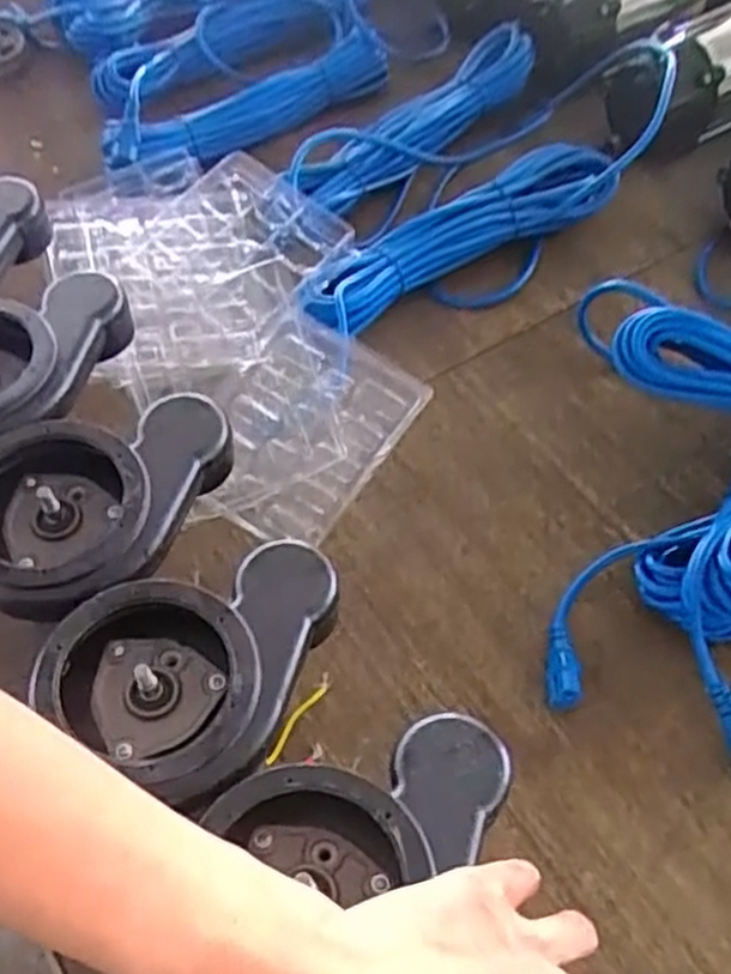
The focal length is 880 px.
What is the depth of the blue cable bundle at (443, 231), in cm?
81.8
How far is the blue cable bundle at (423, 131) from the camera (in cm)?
90.1
